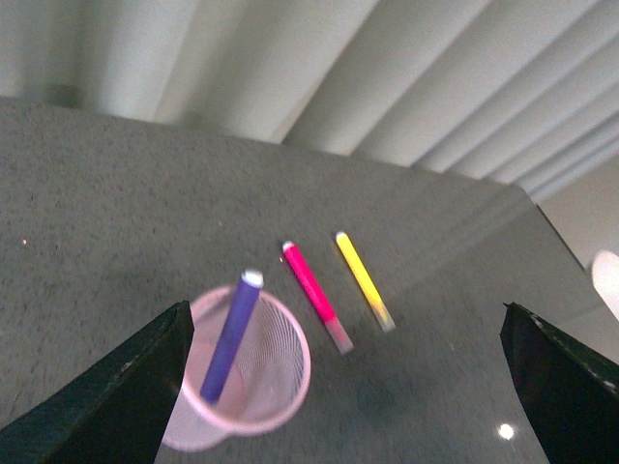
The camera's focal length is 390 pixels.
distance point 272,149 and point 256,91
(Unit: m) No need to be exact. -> 0.10 m.
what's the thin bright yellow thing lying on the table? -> A pen or marker
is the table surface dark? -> Yes, dark grey
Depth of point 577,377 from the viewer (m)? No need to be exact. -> 0.08 m.
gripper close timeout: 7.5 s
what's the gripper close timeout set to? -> The gripper close timeout is set to 7.5 s.
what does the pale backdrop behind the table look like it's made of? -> Fabric, like a curtain
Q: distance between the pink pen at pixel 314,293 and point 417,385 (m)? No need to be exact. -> 0.16 m.
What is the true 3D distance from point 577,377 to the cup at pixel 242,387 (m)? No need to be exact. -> 0.28 m.
